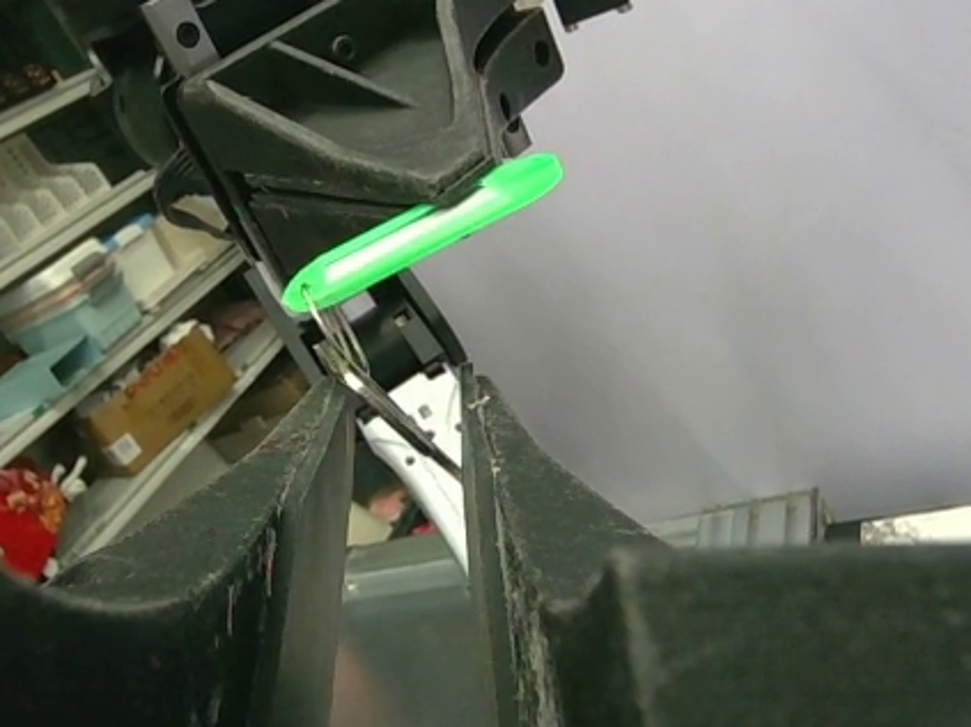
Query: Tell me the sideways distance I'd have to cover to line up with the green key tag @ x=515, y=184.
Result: right 0.018 m
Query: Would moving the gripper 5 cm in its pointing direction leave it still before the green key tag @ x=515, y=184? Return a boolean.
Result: false
